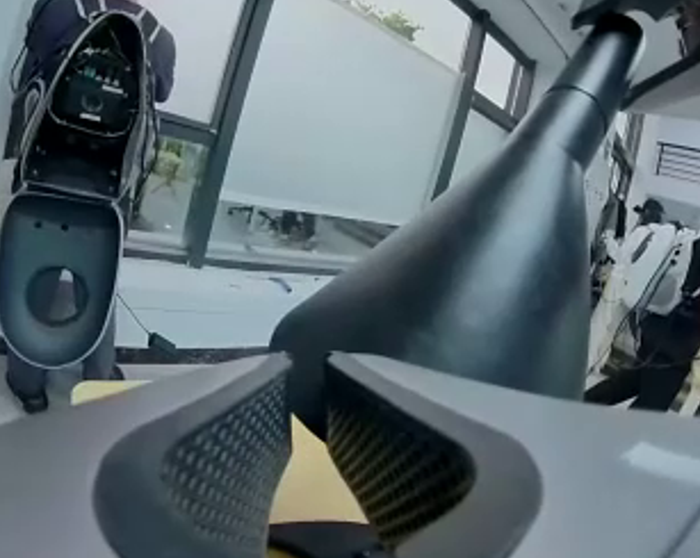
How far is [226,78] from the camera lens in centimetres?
135.7

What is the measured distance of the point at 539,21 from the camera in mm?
2109

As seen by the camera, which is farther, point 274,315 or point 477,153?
point 477,153

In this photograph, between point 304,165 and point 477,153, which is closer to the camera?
point 304,165

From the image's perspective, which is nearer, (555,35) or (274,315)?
(274,315)

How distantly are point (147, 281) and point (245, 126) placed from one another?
89.5 cm

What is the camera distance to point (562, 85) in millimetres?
177

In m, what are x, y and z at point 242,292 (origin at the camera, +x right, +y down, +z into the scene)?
(-0.520, 0.080, 1.662)

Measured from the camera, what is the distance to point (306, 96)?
1676mm

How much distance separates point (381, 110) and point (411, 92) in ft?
0.990

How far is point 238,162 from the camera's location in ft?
5.323

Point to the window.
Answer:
(197,23)

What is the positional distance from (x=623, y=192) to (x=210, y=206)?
8.258m

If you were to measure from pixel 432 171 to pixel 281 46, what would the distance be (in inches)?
59.11

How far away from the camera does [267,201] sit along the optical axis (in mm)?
1836

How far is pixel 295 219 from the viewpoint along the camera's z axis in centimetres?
203.0

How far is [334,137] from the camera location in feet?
6.236

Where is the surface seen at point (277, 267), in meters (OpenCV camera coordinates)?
(-0.433, -0.060, 2.045)
